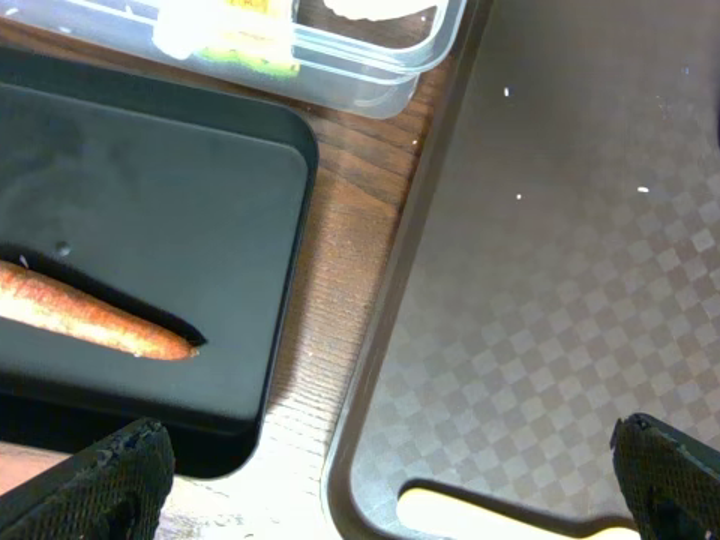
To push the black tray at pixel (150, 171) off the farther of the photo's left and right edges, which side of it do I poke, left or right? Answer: left
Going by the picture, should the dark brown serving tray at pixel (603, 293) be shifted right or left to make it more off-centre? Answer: right
